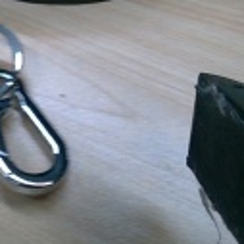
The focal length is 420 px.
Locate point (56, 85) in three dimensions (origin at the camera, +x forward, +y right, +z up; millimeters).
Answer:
(149, -24, 13)

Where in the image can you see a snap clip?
(23, 142)

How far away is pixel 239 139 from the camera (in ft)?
0.280

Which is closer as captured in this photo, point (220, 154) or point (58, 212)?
point (220, 154)

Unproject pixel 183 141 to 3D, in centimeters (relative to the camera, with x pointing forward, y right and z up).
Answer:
(14.3, 1.9, -0.6)

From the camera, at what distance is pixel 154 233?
0.128 metres

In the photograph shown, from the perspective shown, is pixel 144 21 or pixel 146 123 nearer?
pixel 146 123

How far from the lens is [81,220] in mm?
127

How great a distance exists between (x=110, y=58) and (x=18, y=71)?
3.5cm

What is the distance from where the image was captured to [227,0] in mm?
174

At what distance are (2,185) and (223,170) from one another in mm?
70

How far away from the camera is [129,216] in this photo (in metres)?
0.130

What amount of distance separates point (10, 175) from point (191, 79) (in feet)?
0.239

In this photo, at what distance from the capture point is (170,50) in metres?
0.160

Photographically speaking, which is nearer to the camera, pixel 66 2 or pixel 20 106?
pixel 20 106

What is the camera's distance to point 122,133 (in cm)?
14.2

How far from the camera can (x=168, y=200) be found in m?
0.133
